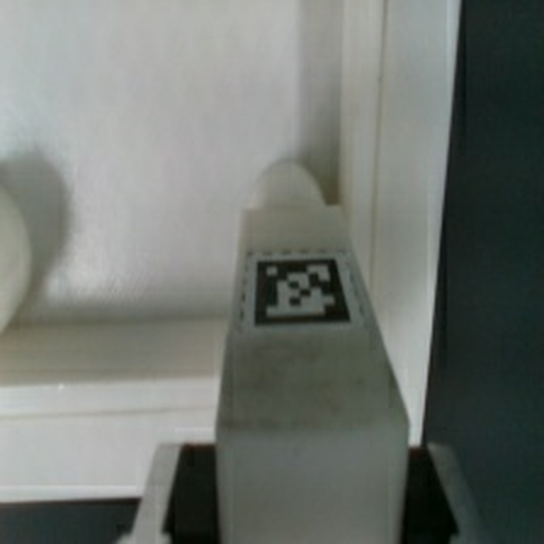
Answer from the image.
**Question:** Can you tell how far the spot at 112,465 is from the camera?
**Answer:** 13.8 centimeters.

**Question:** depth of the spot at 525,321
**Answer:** 16.2 centimeters.

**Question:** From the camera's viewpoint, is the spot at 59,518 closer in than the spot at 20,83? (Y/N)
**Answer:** N.

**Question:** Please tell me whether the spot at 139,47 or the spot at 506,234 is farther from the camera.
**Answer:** The spot at 506,234.

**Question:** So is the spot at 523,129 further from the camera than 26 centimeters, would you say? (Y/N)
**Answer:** N.

